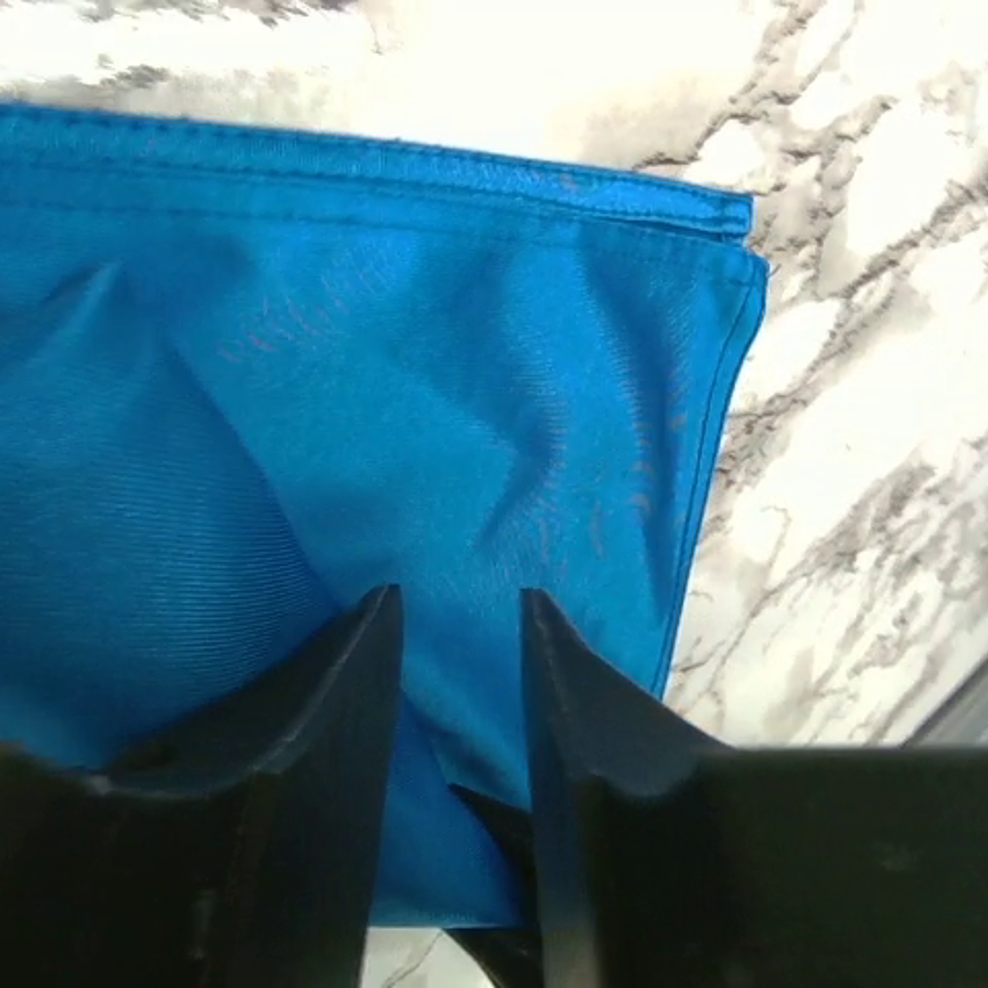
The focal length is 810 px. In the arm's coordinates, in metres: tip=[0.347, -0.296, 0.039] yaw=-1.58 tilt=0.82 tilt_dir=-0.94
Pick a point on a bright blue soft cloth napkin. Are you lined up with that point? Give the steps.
Bright blue soft cloth napkin: at (178, 385)
Going straight down, the gripper lands at: (409, 575)
Error right in the picture ≈ -0.041 m
Error up in the picture ≈ 0.048 m
Picture right, in the arm's axes = (cos(yaw), sin(yaw)) = (cos(-1.58), sin(-1.58)) = (-0.009, -1.000)
Picture up, in the arm's axes = (-sin(yaw), cos(yaw)) = (1.000, -0.009)
Move = error right × picture right + error up × picture up = -0.041 × (-0.009, -1.000) + 0.048 × (1.000, -0.009) = (0.048, 0.041) m
Target = tip + move = (0.347, -0.296) + (0.048, 0.041) = (0.395, -0.255) m
Distance to move = √(0.048² + 0.041²) = 0.063 m
Lined up (within 0.02 m)? 0.063 ≥ 0.02, so no
